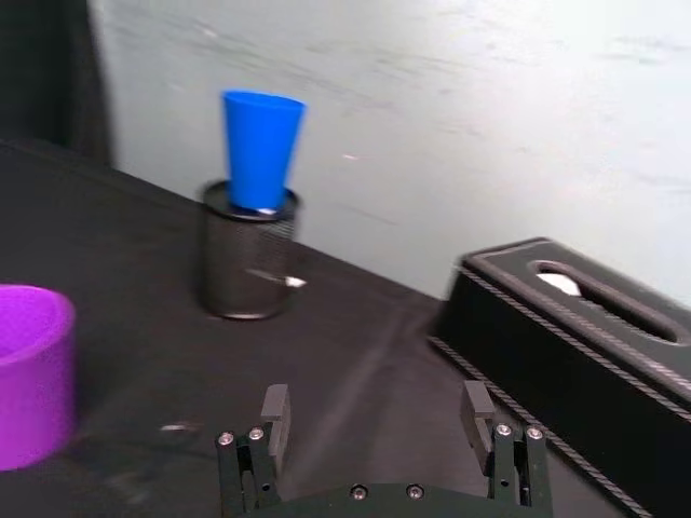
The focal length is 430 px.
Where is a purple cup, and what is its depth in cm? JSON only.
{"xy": [31, 373], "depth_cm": 18.8}
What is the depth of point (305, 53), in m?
0.699
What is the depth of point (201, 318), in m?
0.358
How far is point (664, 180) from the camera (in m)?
0.534
